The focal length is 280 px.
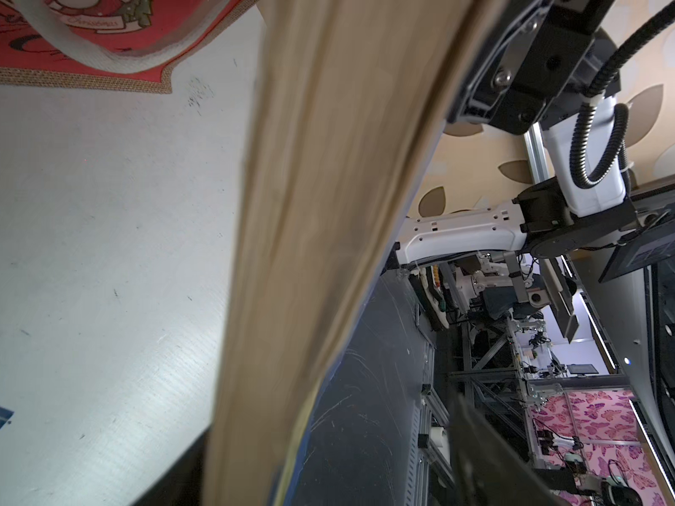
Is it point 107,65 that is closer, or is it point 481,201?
point 107,65

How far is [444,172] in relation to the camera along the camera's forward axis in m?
0.703

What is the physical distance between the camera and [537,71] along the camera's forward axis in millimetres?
163

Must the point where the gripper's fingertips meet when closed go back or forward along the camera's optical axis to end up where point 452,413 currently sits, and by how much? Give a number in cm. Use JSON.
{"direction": "back", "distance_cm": 1.7}

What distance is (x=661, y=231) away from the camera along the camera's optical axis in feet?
1.686

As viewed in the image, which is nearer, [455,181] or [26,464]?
[26,464]

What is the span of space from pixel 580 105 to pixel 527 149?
0.441 m

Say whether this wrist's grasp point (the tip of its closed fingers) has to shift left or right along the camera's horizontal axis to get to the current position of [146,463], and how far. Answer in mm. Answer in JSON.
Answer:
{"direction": "left", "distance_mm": 49}

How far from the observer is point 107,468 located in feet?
0.779

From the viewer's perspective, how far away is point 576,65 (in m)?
0.158

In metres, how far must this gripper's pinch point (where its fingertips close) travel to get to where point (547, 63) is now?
0.207

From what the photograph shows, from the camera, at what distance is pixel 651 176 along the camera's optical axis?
562mm

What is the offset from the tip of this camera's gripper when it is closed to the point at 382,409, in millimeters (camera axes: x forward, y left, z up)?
(487, -89, -254)

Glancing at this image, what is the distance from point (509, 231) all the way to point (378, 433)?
427 mm

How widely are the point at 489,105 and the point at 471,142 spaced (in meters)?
0.570

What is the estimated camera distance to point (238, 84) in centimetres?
47.5

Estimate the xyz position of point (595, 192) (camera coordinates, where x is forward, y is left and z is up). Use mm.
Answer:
(310, -298, 66)

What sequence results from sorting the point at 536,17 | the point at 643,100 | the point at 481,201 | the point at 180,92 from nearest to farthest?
the point at 536,17
the point at 180,92
the point at 643,100
the point at 481,201

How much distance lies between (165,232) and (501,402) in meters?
3.500

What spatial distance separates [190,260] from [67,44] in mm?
202

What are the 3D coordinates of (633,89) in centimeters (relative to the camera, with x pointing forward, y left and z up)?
(49.9, -55.3, 28.6)

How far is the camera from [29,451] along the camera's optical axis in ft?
0.684

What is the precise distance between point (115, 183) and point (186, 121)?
12.9 cm

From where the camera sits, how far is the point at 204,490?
68mm

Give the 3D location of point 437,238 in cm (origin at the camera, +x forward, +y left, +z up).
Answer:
(43.9, -15.9, 2.1)

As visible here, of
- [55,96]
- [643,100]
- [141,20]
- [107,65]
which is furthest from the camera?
[643,100]

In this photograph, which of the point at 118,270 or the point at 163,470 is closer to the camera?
the point at 163,470
